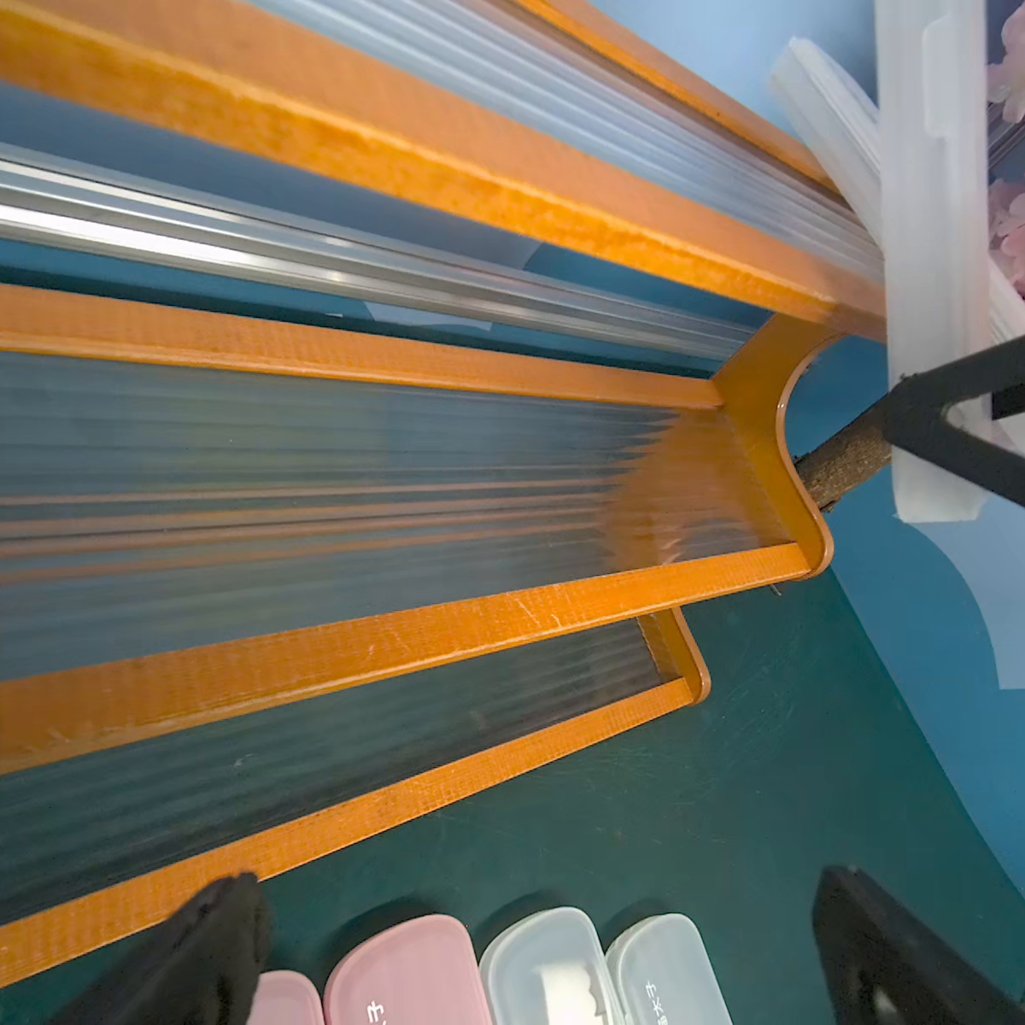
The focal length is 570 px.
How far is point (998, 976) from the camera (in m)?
0.535
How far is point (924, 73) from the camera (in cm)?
15.1
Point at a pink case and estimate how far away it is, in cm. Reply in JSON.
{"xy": [407, 980], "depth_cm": 27.8}
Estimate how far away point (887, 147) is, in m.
0.158
